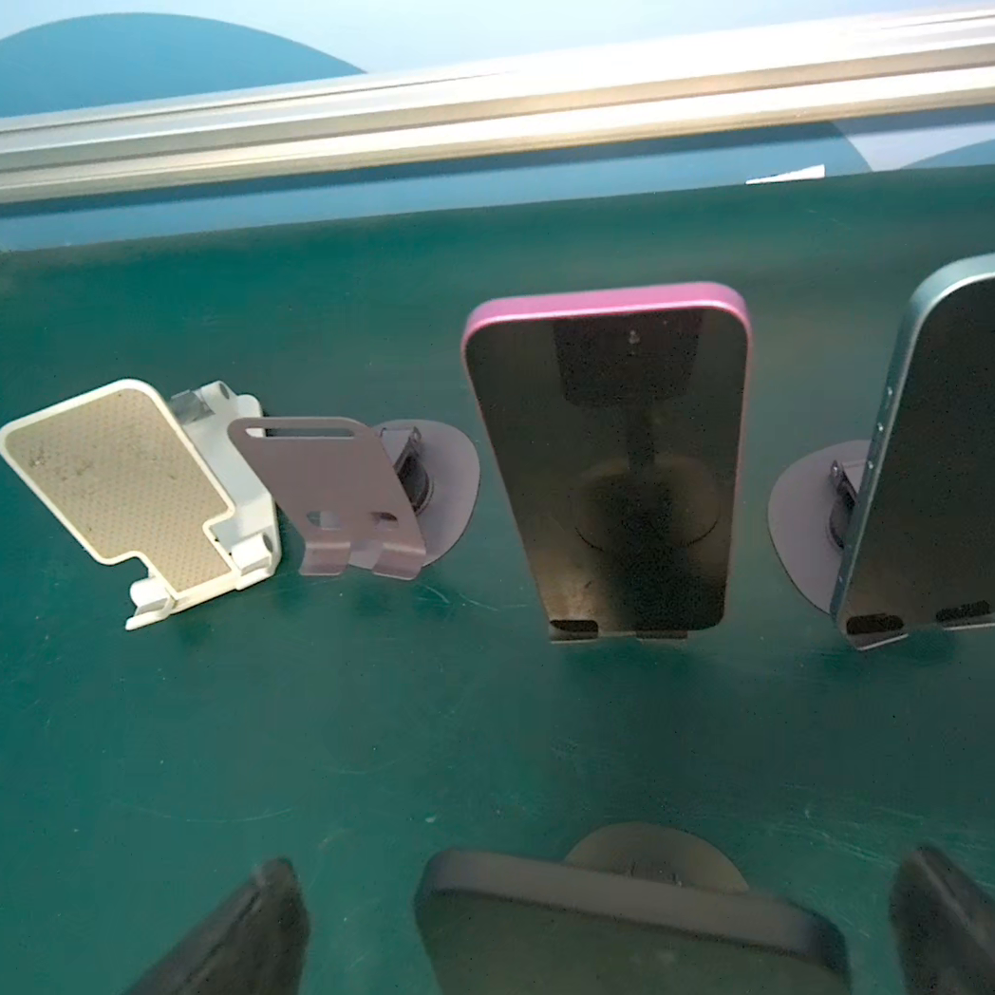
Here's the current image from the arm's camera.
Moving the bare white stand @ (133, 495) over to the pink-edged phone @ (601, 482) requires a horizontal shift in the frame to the right.
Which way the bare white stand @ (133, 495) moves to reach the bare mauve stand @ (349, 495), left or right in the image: right.
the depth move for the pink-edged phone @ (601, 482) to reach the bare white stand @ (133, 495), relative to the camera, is farther
